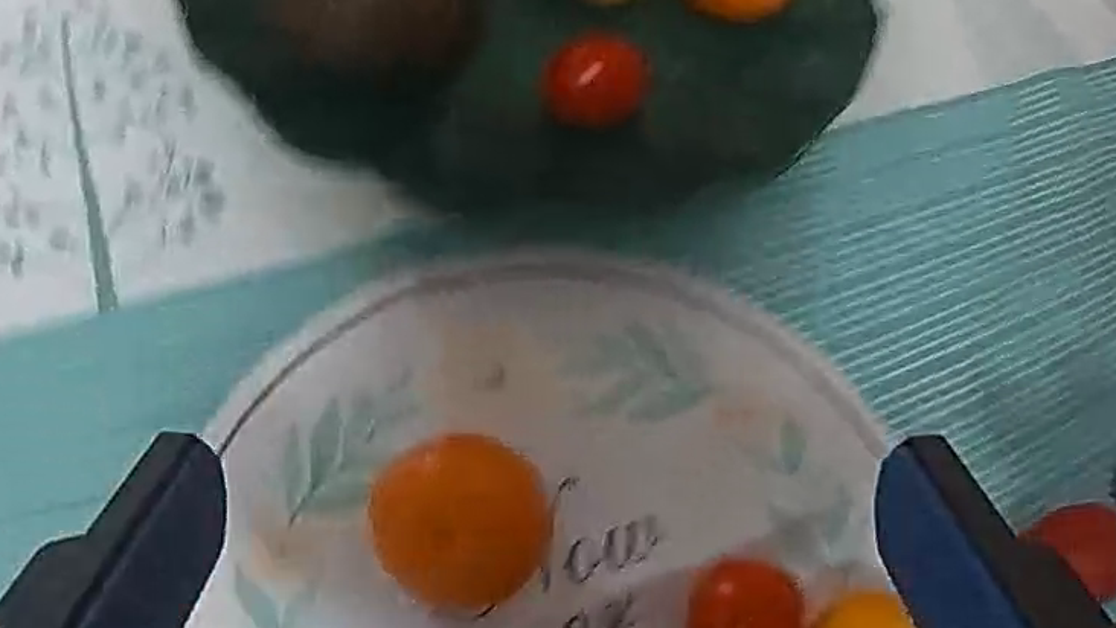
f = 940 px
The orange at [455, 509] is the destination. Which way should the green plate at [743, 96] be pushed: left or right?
left
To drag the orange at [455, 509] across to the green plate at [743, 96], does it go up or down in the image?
up
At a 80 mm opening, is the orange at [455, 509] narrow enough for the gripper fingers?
yes
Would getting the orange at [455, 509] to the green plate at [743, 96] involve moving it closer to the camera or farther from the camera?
farther
